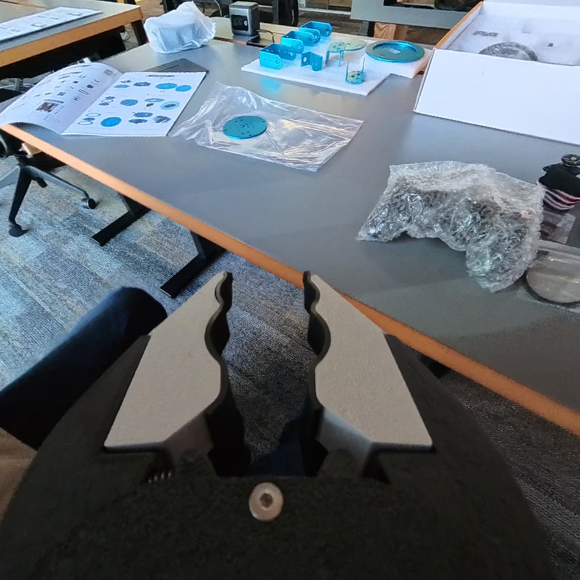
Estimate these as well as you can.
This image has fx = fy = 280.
Measured from the camera, the surface at (370, 577) is 40 millimeters away.
Between the surface at (532, 140) and the surface at (361, 349), the lens is nearest to the surface at (361, 349).
Checking the surface at (312, 28) against the surface at (255, 242), the farther from the camera turns out to be the surface at (312, 28).
The surface at (13, 55) lies at a distance from the surface at (370, 577) of about 1435 millimeters.
Measured from the camera, the farther of the surface at (319, 244) and the surface at (13, 55) is the surface at (13, 55).
The vector from the surface at (255, 242) to the surface at (312, 28) has a length of 772 millimeters.
